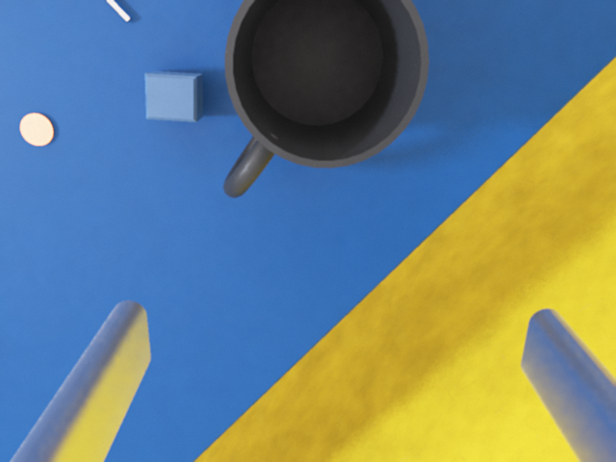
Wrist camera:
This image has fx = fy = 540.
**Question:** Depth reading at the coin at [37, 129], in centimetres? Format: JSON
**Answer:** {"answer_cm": 30.3}

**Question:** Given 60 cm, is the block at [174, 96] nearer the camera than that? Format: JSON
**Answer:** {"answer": true}

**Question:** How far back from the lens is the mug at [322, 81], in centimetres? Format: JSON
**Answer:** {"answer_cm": 29.6}

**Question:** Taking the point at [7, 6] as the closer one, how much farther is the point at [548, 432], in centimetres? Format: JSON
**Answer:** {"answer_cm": 15.1}

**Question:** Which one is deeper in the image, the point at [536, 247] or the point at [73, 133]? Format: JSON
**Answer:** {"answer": "point at [536, 247]"}

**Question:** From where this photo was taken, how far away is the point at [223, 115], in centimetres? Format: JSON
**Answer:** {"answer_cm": 30.5}

